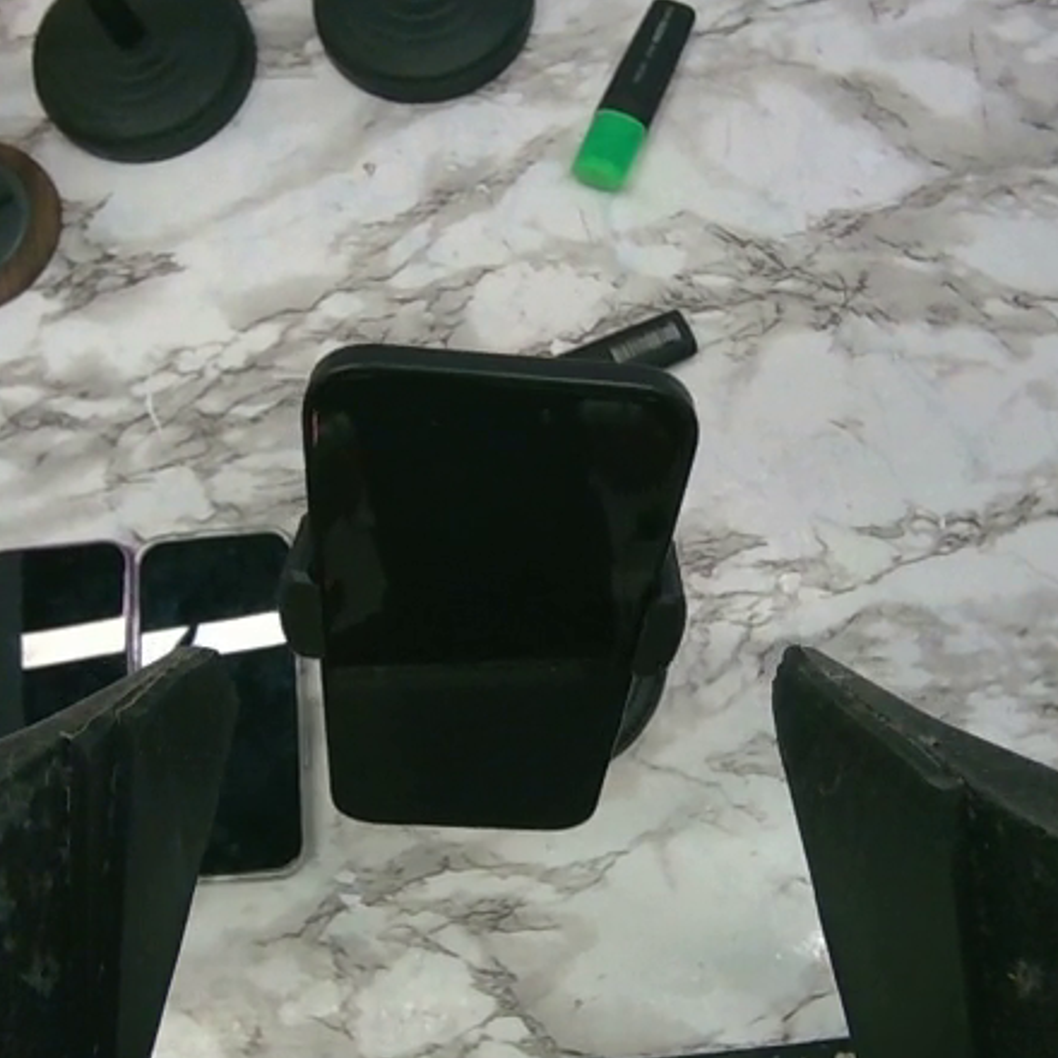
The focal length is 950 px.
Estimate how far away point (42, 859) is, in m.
0.094
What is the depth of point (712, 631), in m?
0.413
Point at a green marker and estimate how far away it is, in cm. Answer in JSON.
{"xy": [626, 114], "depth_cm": 44.7}
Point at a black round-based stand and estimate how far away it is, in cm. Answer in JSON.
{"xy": [145, 51], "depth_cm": 46.2}
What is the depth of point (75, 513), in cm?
43.7
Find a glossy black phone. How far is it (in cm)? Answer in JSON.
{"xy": [54, 604], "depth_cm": 41.9}
